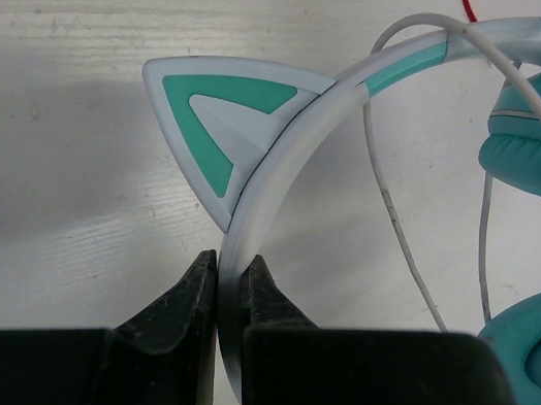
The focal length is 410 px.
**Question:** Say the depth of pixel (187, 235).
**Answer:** About 8.7 inches from the camera.

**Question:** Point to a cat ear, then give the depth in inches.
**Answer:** (220, 121), 4.5 inches

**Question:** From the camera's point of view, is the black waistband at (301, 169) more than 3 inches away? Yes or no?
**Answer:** This photo doesn't show any black waistband.

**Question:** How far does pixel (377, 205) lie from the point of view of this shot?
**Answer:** It's about 11.2 inches away.

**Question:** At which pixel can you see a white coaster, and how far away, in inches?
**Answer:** I can't find the white coaster in this picture.

